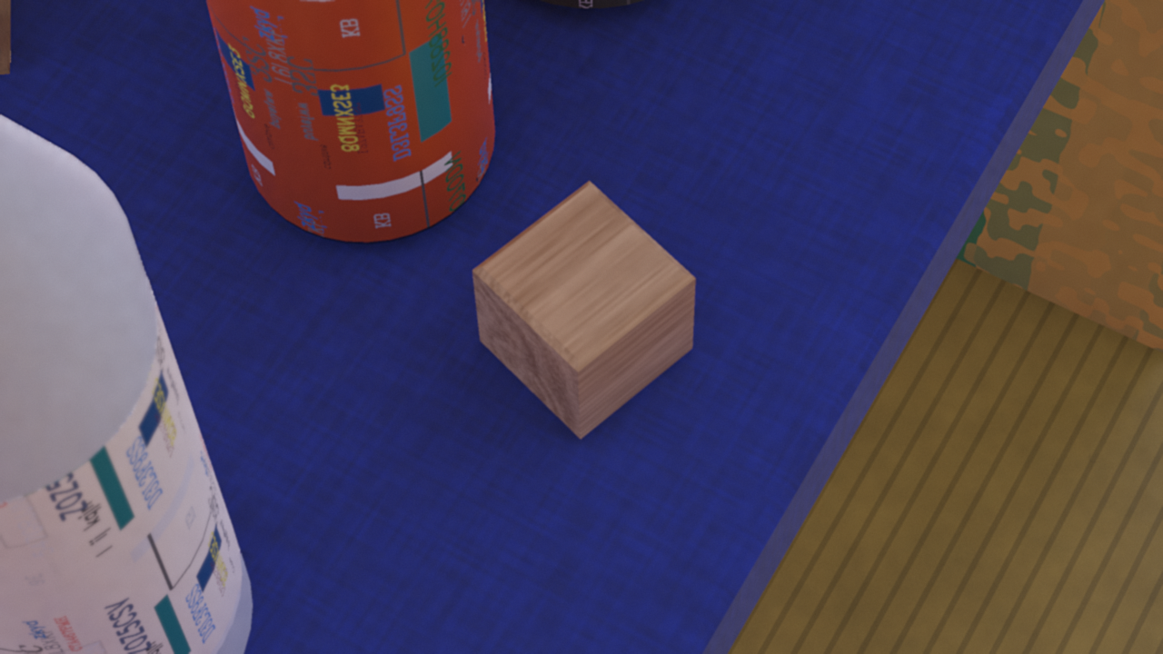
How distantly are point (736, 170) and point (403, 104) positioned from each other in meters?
0.085

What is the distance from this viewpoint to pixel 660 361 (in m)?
0.478

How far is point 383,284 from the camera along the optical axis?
1.630 feet

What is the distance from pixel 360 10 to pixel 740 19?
125 mm

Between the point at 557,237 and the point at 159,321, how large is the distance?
0.112 meters

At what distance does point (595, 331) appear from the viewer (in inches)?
17.92

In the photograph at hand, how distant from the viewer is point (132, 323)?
1.157 feet

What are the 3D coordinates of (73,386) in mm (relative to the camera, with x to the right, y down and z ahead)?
(-73, 9, 343)

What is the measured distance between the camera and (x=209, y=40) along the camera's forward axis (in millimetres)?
529

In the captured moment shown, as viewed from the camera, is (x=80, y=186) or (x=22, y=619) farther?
(x=22, y=619)

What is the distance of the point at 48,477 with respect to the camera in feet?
1.163

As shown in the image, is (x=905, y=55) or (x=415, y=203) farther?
(x=905, y=55)

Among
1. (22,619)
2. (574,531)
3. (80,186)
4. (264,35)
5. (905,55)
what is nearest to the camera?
(80,186)

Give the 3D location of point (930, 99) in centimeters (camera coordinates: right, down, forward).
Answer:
(7.5, -4.9, 51.8)

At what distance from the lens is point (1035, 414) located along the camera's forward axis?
4.634 ft

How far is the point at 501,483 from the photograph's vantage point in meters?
0.474

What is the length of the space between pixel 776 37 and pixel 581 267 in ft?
0.305

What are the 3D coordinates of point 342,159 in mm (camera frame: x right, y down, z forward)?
(-47, -33, 470)

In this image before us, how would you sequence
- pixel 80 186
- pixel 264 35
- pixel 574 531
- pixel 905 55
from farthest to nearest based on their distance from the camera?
pixel 905 55
pixel 574 531
pixel 264 35
pixel 80 186

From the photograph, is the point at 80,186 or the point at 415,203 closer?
the point at 80,186

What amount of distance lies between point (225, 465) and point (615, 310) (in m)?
0.085

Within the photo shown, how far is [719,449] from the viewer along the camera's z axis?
0.477m

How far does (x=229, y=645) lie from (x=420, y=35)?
119 mm
